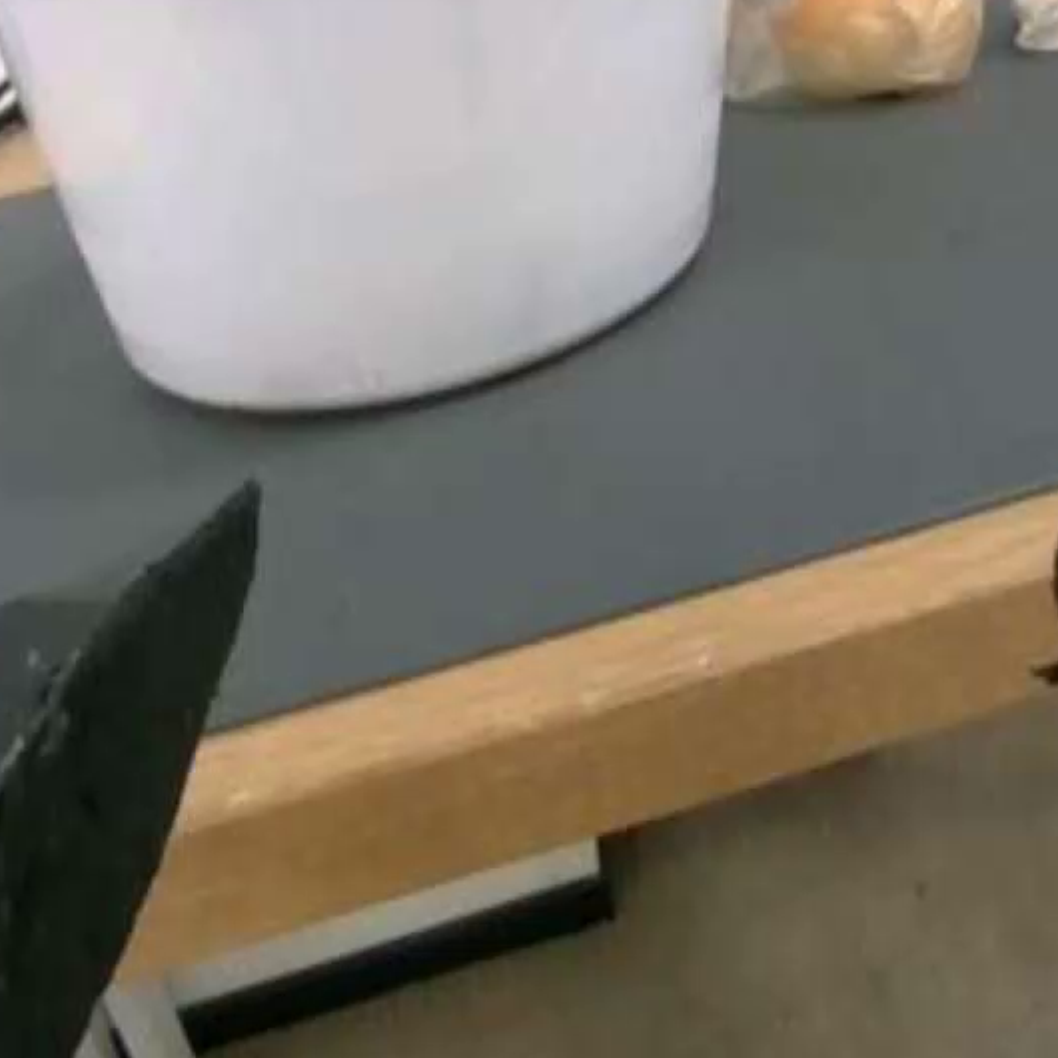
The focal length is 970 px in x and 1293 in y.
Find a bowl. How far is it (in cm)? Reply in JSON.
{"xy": [390, 116], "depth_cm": 20.2}
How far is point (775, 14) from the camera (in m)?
0.384
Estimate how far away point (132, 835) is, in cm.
9.2
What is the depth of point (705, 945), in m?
1.075
